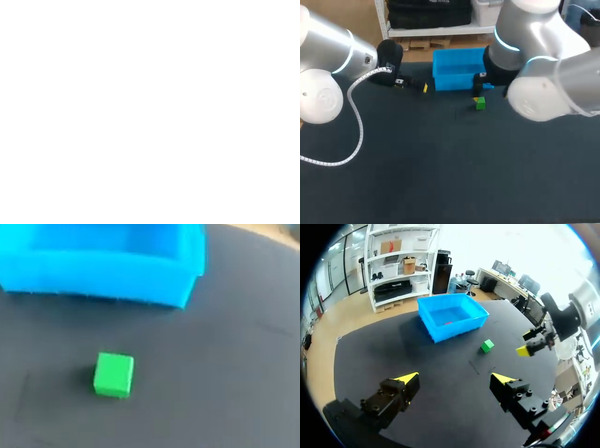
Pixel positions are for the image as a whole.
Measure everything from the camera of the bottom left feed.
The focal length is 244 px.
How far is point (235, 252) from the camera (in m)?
0.28
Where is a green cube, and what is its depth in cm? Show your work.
Pixel: (112, 376)
Edges: (93, 372), (132, 378)
Span in the image = √((132 − 93)² + (378 − 372)²) = 39 px
Physical span ≈ 3.2 cm
Distance = focal length × physical span ÷ span in the image = 244 × 3.2 ÷ 39 = 20.0 cm
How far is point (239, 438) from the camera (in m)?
0.21
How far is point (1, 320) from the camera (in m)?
0.25
